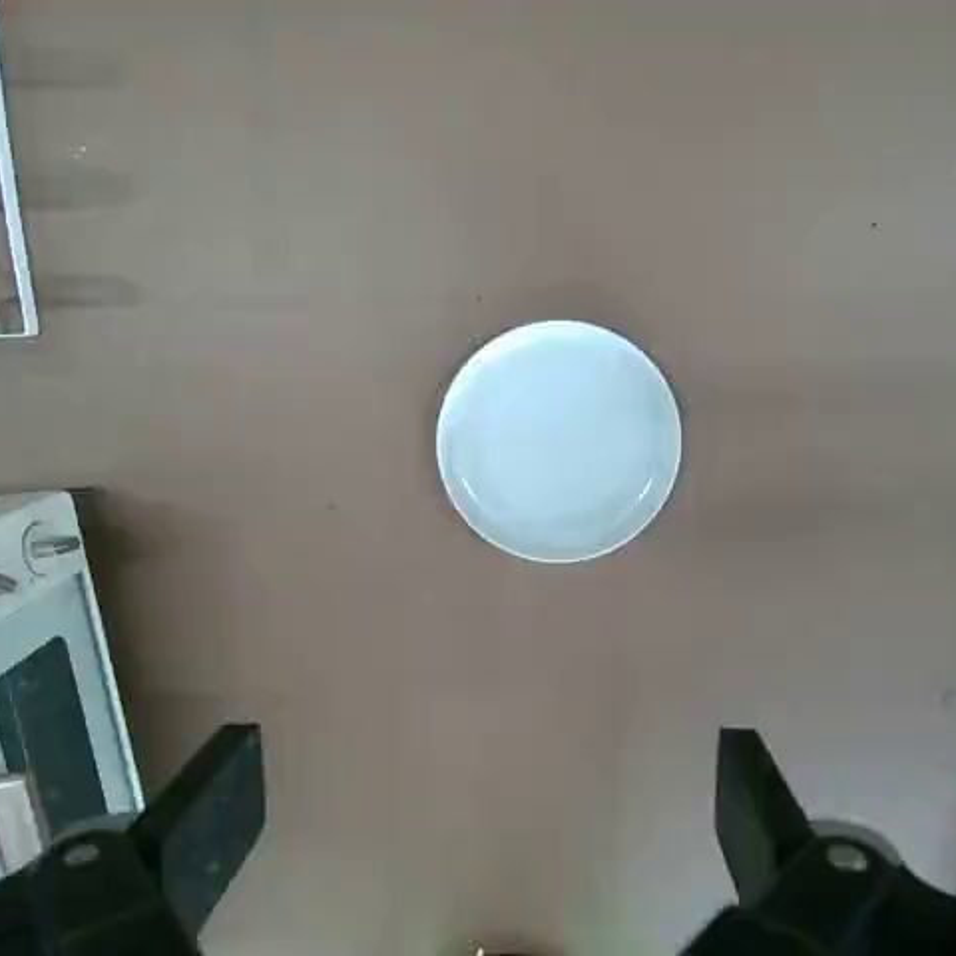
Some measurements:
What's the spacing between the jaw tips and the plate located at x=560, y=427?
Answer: 446 millimetres from the fingertips.
